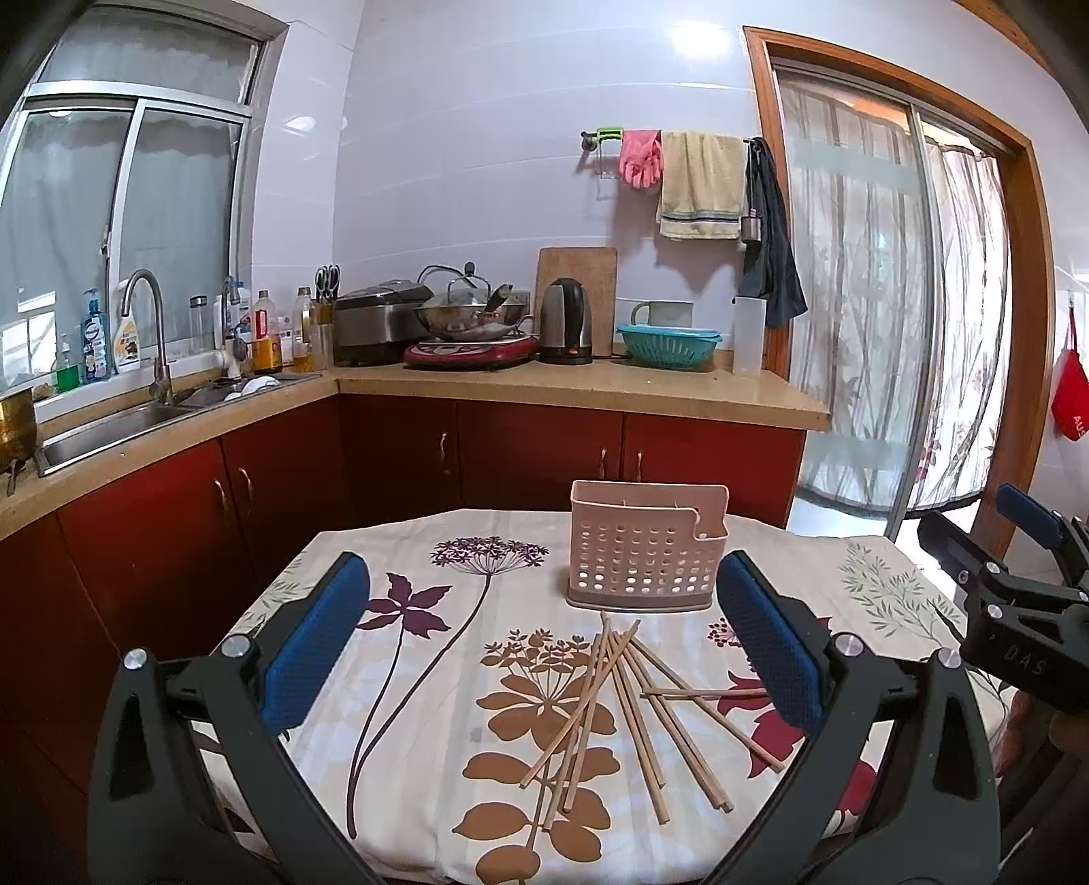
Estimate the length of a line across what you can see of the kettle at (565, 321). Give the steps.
Physical size ≈ 13.7 cm
Edges: (540, 321), (591, 321)
Apparent size = 591 - 540 = 51 px
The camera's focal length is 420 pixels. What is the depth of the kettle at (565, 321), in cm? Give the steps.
Depth = focal length × physical size / apparent size = 420 × 13.7 / 51 = 112.8 cm
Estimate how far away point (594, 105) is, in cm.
107.2
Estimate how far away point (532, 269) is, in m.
1.31
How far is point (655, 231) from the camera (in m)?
1.16
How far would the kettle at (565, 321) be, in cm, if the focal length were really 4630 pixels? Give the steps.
Depth = focal length × physical size / apparent size = 4630 × 13.7 / 51 = 1243.7 cm
